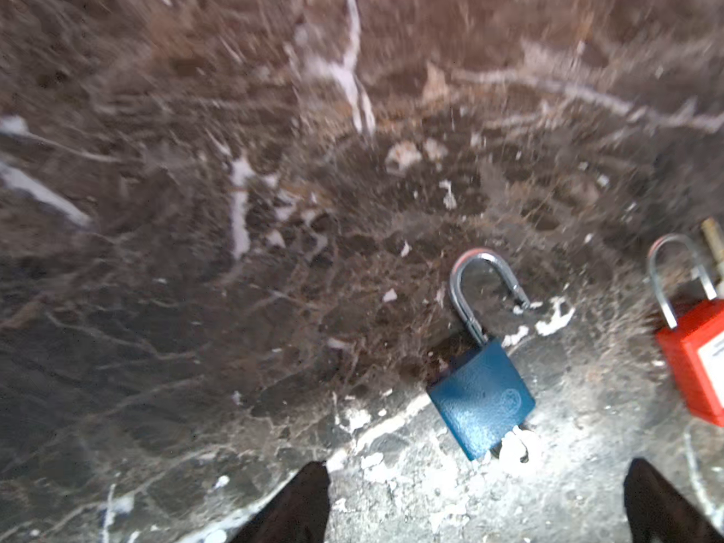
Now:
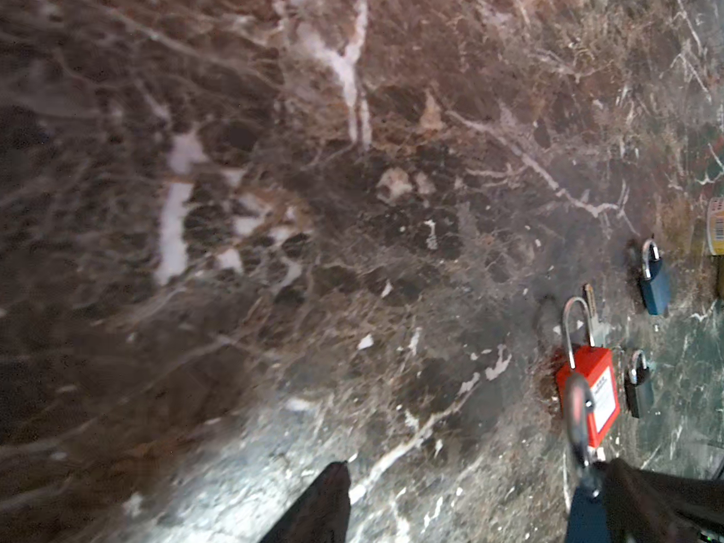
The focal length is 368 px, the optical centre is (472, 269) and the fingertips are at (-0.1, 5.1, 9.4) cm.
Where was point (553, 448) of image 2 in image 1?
[664, 423]
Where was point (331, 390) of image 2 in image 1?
[363, 335]
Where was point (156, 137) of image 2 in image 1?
[224, 166]
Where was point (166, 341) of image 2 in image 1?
[243, 295]
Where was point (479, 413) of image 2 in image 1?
[532, 369]
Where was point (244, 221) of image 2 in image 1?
[282, 210]
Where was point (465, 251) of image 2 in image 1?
[492, 204]
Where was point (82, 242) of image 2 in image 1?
[194, 238]
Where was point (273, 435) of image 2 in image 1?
[319, 365]
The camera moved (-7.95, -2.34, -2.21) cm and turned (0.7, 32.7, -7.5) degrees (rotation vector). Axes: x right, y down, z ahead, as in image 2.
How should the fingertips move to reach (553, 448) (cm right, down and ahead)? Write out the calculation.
Match in image 1: (664, 423)
Lens distortion: small
With the camera's turn undone = (664, 423) rotated by (-0.7, -32.7, 7.5) degrees = (420, 421)
Parallax in x = 420 - 553 = -133 px
Pixels from centre = 420 - 472 = -52 px
Depth = (focal length × move right - pixels from centre × move ahead) / parallax = (368 × (-7.95) - (-52) × (-2.21)) / (-133) = (-2925.6 - 114.92) / (-133) = -3040.52 / (-133) = 22.9 cm
Right of the camera ≈ 5.1 cm
Down from the camera ≈ 10.5 cm
Offset = (right, down, depth) - fingertips = (5.1, 10.5, 22.9) - (-0.1, 5.1, 9.4) = (5.2, 5.4, 13.5) cm
Would closing now pinch that exact spot? no
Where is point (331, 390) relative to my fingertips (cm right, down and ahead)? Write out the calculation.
Match in image 1: (363, 335)
Lens distortion: small
With the camera's turn undone = (363, 335) rotated by (-0.7, -32.7, 7.5) degrees = (31, 332)
Parallax in x = 31 - 331 = -300 px
Pixels from centre = 31 - 472 = -441 px
Depth = (focal length × move right - pixels from centre × move ahead) / parallax = (368 × (-7.95) - (-441) × (-2.21)) / (-300) = (-2925.6 - 974.61) / (-300) = -3900.21 / (-300) = 13.0 cm
Right of the camera ≈ -5.0 cm
Down from the camera ≈ 4.0 cm
Offset = (right, down, depth) - fingertips = (-5.0, 4.0, 13.0) - (-0.1, 5.1, 9.4) = (-4.9, -1.1, 3.6) cm
Would closing now pinch that exact spot? no
